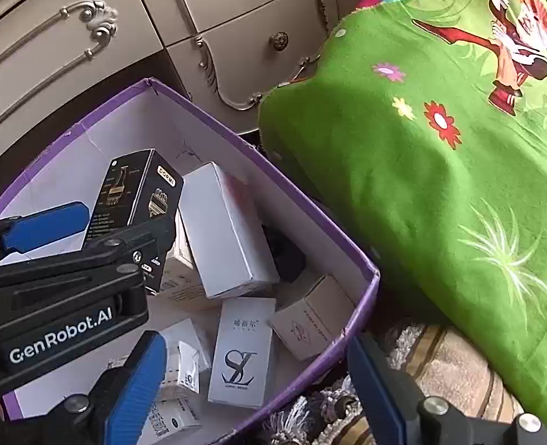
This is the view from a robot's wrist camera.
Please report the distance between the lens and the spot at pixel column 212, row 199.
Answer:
~22.6 cm.
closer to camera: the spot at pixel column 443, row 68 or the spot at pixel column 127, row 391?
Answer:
The spot at pixel column 127, row 391.
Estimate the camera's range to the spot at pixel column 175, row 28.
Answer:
~35.1 cm.
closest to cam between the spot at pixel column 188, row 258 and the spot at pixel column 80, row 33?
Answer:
The spot at pixel column 188, row 258.
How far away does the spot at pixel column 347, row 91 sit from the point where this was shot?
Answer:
~21.0 cm.
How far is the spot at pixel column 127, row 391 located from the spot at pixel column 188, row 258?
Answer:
~14.7 cm.
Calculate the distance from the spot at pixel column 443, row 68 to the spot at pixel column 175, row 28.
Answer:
~29.9 cm.
